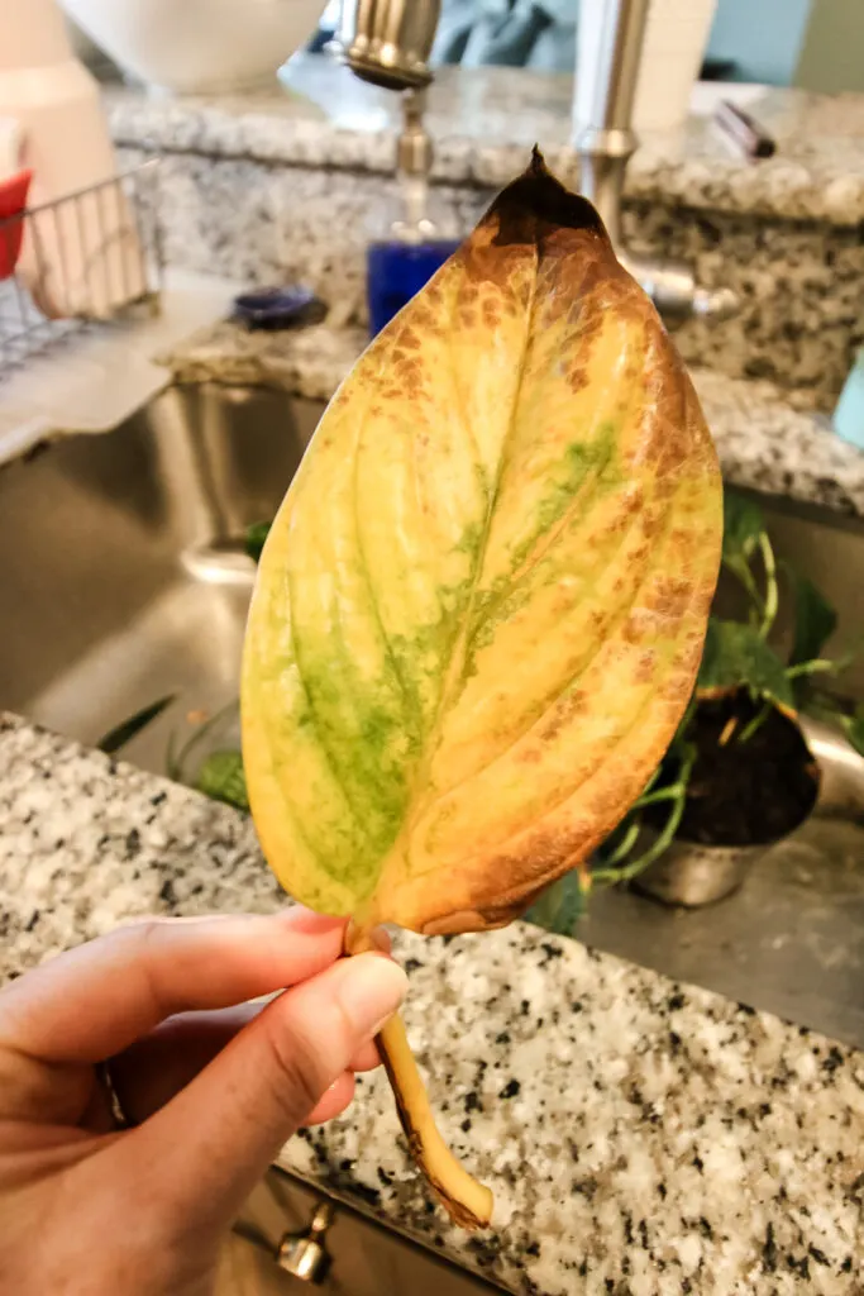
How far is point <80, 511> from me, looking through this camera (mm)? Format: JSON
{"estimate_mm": 661}
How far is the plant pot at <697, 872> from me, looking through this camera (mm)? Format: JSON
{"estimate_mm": 547}
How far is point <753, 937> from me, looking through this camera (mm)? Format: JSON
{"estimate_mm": 565}
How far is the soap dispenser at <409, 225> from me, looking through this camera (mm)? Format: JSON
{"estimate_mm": 653}
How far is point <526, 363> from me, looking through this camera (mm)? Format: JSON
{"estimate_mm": 283}
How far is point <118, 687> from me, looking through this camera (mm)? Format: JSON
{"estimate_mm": 678}
